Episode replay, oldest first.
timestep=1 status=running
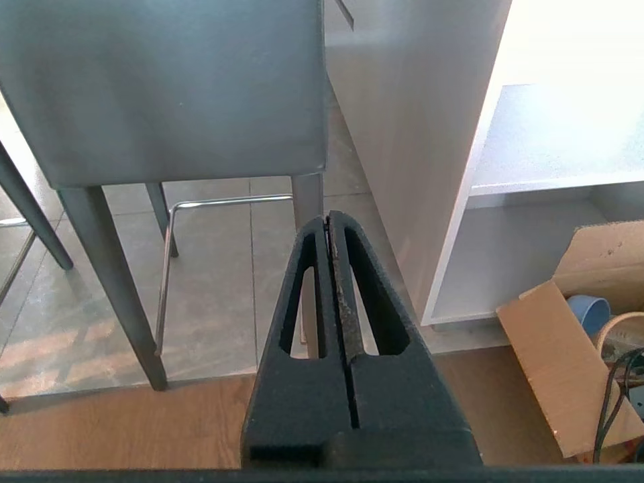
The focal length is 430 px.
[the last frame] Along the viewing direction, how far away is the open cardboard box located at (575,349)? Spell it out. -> Seventy-five centimetres.
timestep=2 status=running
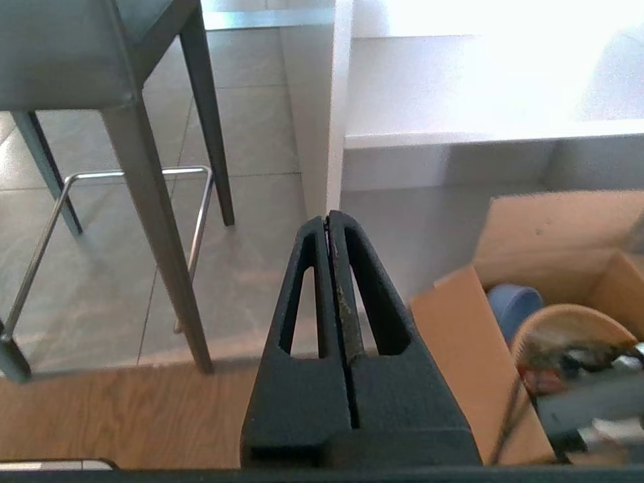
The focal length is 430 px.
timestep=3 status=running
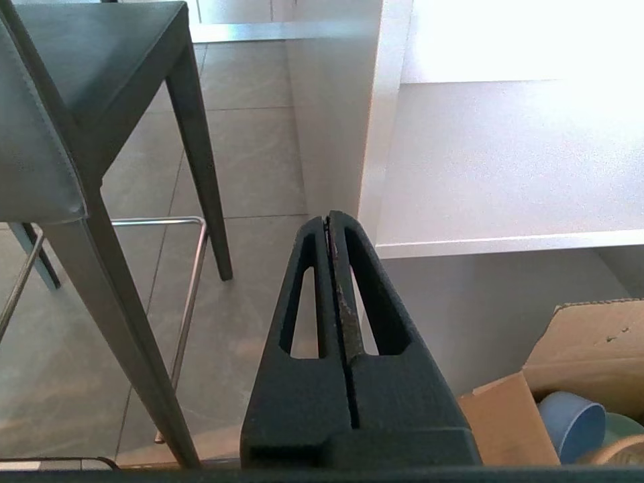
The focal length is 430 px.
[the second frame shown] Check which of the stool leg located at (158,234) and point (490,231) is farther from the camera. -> Point (490,231).
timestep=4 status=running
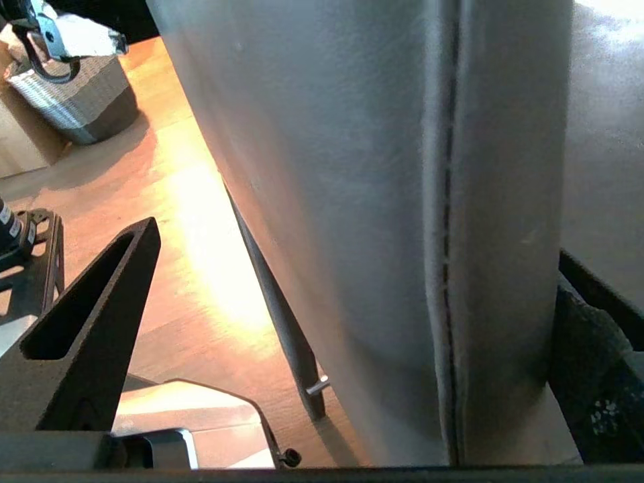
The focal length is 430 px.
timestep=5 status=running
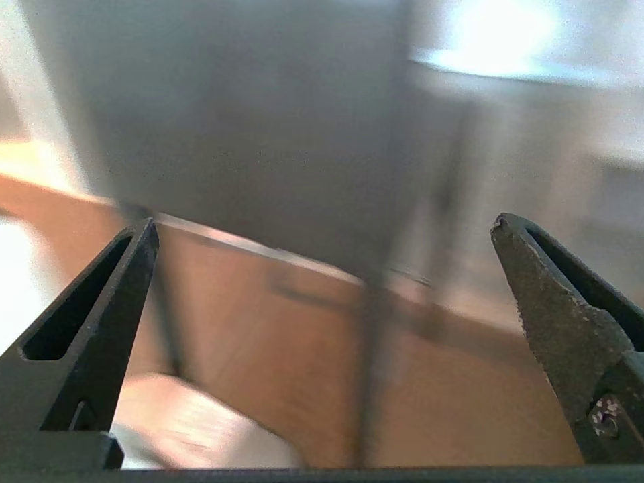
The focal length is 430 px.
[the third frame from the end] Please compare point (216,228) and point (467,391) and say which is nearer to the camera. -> Point (467,391).
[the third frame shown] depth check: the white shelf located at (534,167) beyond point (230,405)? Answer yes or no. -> No.
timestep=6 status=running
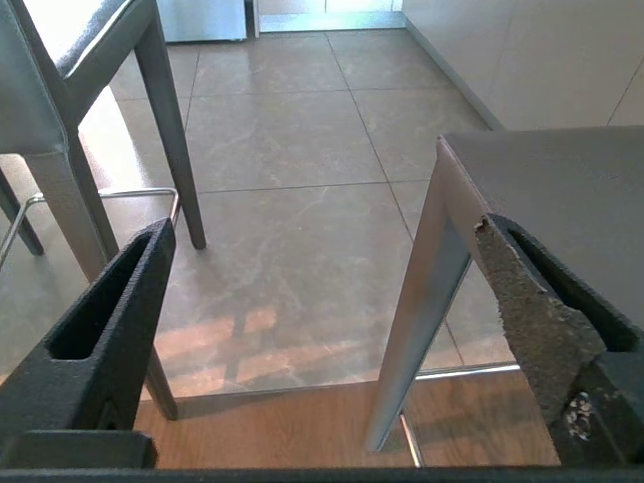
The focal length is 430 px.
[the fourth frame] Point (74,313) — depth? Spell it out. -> Nine centimetres.
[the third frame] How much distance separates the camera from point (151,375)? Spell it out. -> Forty-five centimetres.
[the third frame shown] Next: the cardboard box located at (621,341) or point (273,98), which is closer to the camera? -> The cardboard box located at (621,341).
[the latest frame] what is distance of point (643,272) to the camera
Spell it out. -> Twenty-four centimetres.
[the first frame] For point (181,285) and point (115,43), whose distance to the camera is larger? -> Point (181,285).
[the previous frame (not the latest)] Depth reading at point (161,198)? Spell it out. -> Forty-five centimetres.
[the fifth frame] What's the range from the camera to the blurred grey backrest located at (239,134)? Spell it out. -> Thirty-six centimetres.
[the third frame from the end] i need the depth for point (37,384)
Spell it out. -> Seven centimetres.
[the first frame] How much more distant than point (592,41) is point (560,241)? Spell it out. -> Eighteen centimetres.
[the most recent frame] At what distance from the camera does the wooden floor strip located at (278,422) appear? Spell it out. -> Seventy-two centimetres.
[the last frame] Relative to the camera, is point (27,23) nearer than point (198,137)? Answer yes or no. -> Yes.
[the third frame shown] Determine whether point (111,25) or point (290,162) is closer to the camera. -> Point (111,25).
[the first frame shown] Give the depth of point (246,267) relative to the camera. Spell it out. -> One hundred fifteen centimetres.
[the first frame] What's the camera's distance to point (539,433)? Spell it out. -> Eighty-five centimetres.
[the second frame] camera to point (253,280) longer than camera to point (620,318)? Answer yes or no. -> Yes.
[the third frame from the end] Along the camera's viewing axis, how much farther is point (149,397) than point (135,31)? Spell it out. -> Thirty-three centimetres.
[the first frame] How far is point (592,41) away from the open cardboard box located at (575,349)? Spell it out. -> Fifty-nine centimetres.
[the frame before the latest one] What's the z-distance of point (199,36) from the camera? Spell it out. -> Thirty-two centimetres.
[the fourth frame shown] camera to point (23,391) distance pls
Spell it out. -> Seven centimetres.
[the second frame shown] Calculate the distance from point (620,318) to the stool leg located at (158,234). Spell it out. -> Seventy-two centimetres.
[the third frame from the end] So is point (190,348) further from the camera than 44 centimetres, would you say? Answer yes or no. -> Yes.
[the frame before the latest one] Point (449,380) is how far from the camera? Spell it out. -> Ninety-two centimetres.
